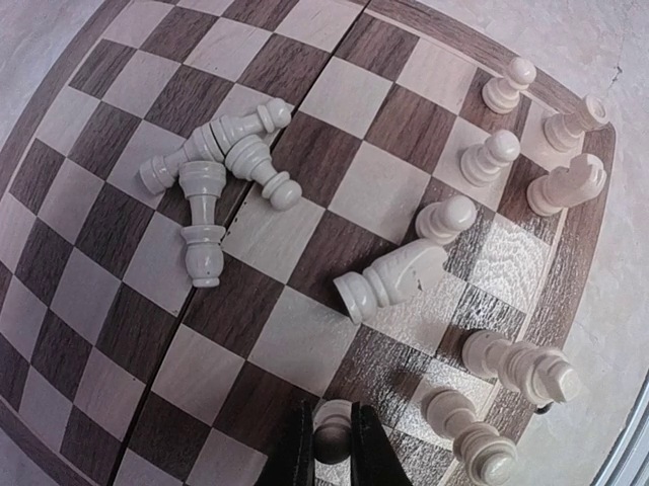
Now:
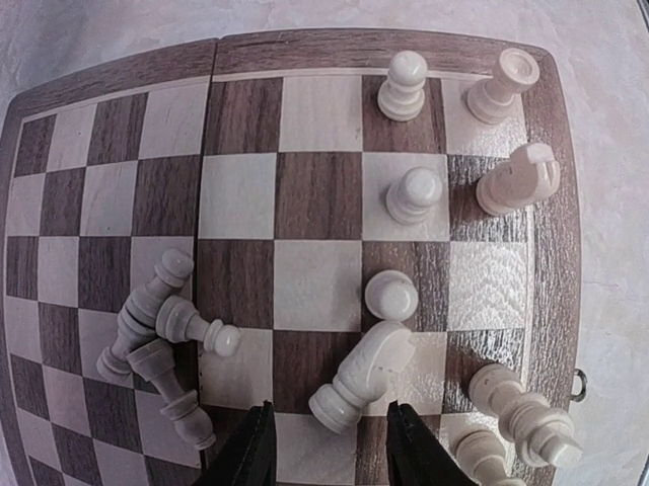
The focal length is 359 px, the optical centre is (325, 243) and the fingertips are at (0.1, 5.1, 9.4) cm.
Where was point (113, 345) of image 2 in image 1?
[168, 155]
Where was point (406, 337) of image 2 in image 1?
[442, 258]
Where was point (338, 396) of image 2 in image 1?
[367, 282]
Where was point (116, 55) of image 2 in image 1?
out of view
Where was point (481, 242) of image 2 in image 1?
[517, 226]
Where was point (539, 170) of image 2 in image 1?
[593, 171]
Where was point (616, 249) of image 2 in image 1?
[605, 309]
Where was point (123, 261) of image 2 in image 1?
[215, 98]
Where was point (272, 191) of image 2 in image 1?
[377, 106]
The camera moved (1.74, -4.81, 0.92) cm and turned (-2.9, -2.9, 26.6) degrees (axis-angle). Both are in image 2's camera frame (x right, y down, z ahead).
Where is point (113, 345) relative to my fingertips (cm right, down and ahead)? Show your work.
Same point in image 1: (168, 155)
Lens distortion: too large to triangulate
Depth by eye ≈ 11.3 cm
Right of the camera ≈ -7.9 cm
Down from the camera ≈ 3.8 cm
Offset = (right, down, depth) - fingertips = (-7.9, 3.8, 11.3) - (0.1, 5.1, 9.4) = (-8.0, -1.3, 1.9) cm
Between the fingers? no
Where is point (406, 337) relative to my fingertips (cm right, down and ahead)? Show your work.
Same point in image 1: (442, 258)
Lens distortion: small
Without the rotation = (442, 258) rotated by (2.9, 2.9, -26.6) degrees = (452, 181)
Shift in y = 181 - 337 = -156 px
Pixels from centre = 181 - 243 = -62 px
Depth = (focal length * move down - pixels from centre * move ahead) / shift = (359 * (-4.81) - (-62) * 0.92) / (-156) = (-1726.79 - (-57.04)) / (-156) = -1669.75 / (-156) = 10.7 cm
Right of the camera = (x - centre x) * depth / focal length = (406 - 325) * 10.7 / 359 = 2.4 cm
Down from the camera = (y - centre y) * depth / focal length = (337 - 243) * 10.7 / 359 = 2.8 cm
Offset = (right, down, depth) - fingertips = (2.4, 2.8, 10.7) - (0.1, 5.1, 9.4) = (2.3, -2.3, 1.3) cm
Between the fingers? no
